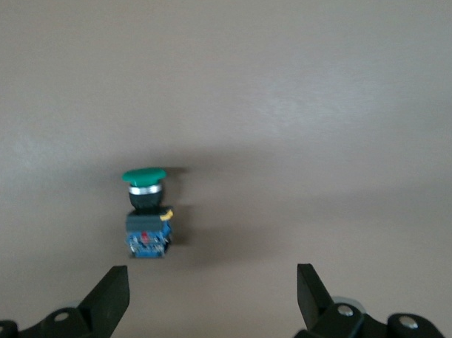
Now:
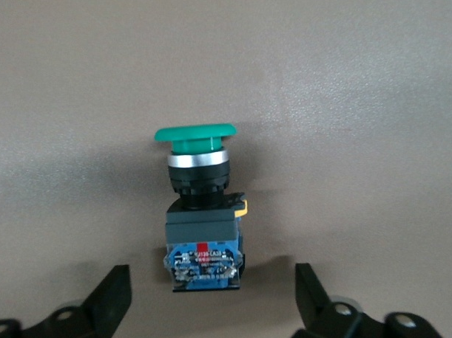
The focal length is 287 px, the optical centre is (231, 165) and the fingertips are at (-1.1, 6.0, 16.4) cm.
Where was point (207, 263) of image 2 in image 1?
[147, 243]
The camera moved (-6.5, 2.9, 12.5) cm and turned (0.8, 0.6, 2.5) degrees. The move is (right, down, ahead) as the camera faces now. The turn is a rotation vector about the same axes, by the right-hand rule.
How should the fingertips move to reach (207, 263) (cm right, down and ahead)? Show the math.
In image 1: (147, 243)
Lens distortion: small
With the camera's turn undone = (147, 243) rotated by (-0.8, -0.6, -2.5) degrees = (147, 251)
Parallax in x = 147 - 207 = -60 px
Pixels from centre = 147 - 231 = -84 px
Depth = (focal length * move right - pixels from centre * move ahead) / parallax = (287 * (-6.5) - (-84) * 12.5) / (-60) = (-1865.5 - (-1050)) / (-60) = -815.5 / (-60) = 13.6 cm
Right of the camera = (x - centre x) * depth / focal length = (207 - 231) * 13.6 / 287 = -1.1 cm
Down from the camera = (y - centre y) * depth / focal length = (263 - 165) * 13.6 / 287 = 4.6 cm
Offset = (right, down, depth) - fingertips = (-1.1, 4.6, 13.6) - (-1.1, 6.0, 16.4) = (0.0, -1.4, -2.8) cm
Would closing now pinch that exact spot? maybe
